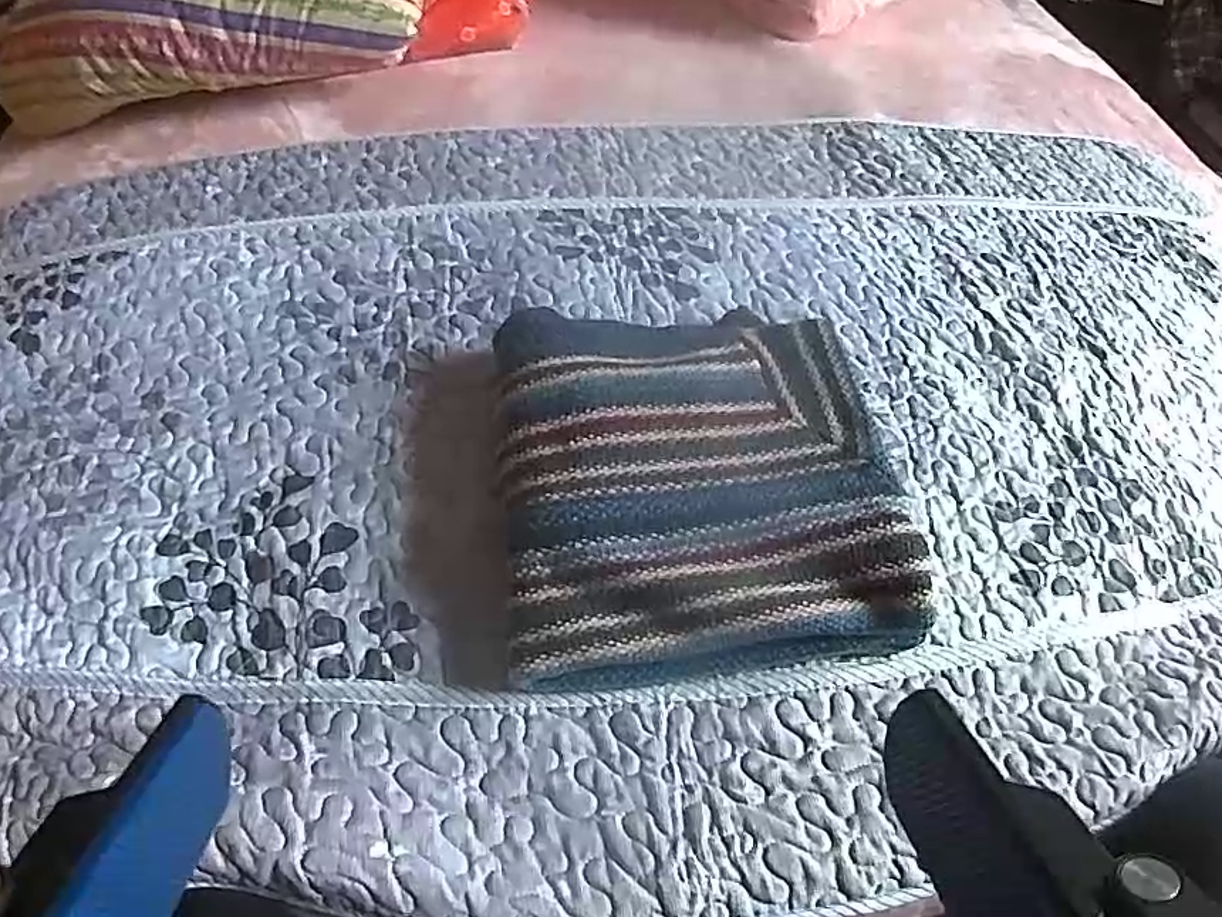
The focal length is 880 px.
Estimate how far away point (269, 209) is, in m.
0.85
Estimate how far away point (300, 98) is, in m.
1.00
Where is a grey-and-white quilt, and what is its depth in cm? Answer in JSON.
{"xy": [158, 434], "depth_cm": 66.3}
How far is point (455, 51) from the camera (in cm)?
104.8
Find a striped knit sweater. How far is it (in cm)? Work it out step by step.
Location: (702, 498)
Endpoints: (504, 502), (896, 479)
Apparent span = sqrt((896 - 504)^2 + (502 - 479)^2) = 393 px
Physical span ≈ 25.2 cm
Depth = focal length * physical span / apparent span = 880 * 25.2 / 393 = 56.4 cm
